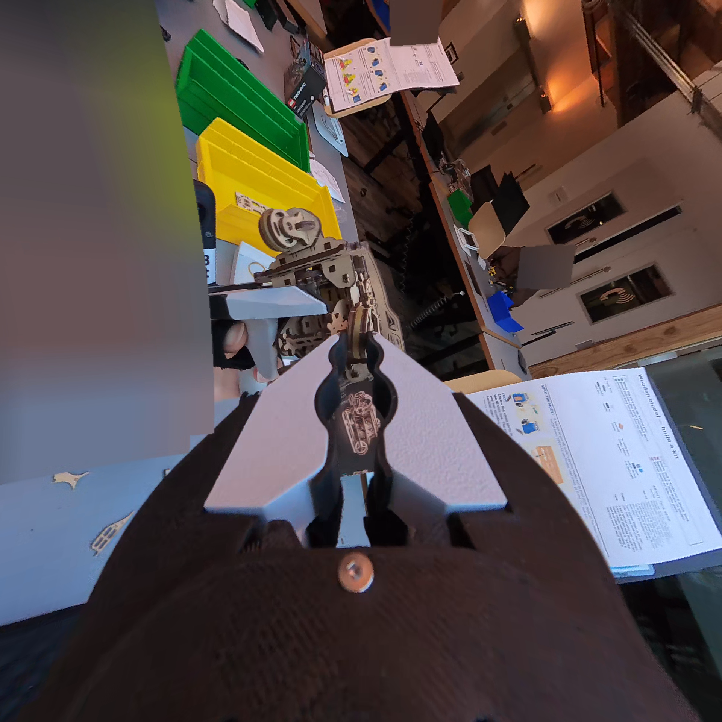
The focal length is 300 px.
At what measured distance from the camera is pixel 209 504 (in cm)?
6.5

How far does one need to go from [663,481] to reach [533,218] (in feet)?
17.213

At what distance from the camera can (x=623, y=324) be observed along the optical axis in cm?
374.3

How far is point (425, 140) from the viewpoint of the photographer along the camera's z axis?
233.8cm

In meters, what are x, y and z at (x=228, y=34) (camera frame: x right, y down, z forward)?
(-0.404, -0.997, 0.925)

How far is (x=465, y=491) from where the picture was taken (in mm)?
67

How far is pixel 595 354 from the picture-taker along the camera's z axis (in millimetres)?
2319

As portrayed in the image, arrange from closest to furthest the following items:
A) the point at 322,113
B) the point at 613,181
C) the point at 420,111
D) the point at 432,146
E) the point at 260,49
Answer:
1. the point at 260,49
2. the point at 322,113
3. the point at 432,146
4. the point at 420,111
5. the point at 613,181

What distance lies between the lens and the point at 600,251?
157.14 inches

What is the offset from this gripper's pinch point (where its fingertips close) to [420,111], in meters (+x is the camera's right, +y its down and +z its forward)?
(0.538, -2.218, 2.556)

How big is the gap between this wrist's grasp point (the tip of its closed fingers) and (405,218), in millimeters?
3893

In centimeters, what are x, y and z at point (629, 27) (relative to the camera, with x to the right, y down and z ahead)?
(341.5, -423.7, 385.0)

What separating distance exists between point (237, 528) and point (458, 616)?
0.042m

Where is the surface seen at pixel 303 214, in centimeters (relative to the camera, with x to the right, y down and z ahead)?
(-3.1, -7.8, 16.0)

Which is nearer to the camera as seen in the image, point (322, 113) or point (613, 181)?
point (322, 113)

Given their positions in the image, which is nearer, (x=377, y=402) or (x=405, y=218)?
(x=377, y=402)

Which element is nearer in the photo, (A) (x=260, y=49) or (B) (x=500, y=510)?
(B) (x=500, y=510)

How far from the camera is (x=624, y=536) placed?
0.433 metres

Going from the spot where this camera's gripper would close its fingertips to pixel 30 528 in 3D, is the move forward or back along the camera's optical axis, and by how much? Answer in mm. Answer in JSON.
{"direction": "forward", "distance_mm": 149}

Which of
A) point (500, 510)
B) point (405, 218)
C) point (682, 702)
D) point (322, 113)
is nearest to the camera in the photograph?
point (682, 702)

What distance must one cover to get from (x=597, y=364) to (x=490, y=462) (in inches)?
112.10

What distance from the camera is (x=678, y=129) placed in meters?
3.599

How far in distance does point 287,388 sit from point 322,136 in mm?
1349

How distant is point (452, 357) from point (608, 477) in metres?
2.774

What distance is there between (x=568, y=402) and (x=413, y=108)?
295.0 cm

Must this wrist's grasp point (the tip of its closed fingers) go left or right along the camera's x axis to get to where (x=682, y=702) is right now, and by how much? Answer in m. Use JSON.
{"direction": "right", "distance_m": 0.045}

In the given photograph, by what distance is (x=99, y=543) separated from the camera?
33.2 cm
